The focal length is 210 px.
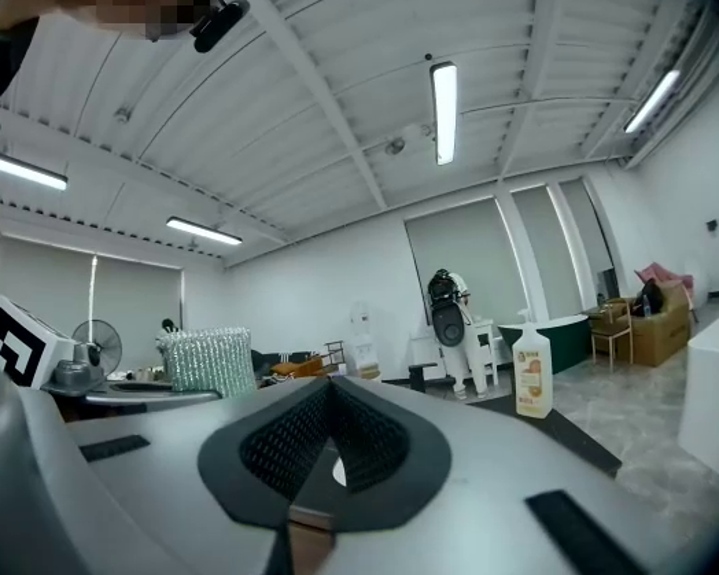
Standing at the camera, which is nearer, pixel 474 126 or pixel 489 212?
pixel 474 126

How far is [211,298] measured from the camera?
3.68 meters

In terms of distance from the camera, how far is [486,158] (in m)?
2.42

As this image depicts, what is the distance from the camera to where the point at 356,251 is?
3.34m

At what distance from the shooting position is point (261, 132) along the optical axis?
144.2cm

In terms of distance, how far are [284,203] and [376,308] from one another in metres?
2.06

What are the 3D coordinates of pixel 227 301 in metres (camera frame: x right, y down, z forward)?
(-2.902, 0.333, 4.010)

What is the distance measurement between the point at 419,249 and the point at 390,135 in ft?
6.06

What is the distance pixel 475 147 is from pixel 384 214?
1.65 meters

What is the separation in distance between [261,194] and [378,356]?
2.81 meters

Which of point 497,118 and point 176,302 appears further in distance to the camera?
point 176,302

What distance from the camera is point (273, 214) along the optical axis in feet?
9.50

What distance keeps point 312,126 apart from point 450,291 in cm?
207.4

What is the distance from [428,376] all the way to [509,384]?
3.102 ft

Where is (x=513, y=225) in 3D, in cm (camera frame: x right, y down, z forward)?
(235.0, -89.1, 272.5)

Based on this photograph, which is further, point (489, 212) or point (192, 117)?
point (489, 212)

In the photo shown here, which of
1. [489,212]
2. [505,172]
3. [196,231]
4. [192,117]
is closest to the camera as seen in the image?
[192,117]

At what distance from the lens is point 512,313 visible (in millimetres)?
2696

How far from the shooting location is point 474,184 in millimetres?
2736

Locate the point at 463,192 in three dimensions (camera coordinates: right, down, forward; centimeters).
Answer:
(166.9, -146.6, 296.3)

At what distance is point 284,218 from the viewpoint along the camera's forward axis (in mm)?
3081

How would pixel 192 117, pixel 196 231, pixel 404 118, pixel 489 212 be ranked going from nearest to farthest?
pixel 192 117
pixel 404 118
pixel 196 231
pixel 489 212

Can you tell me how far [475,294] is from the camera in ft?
9.41
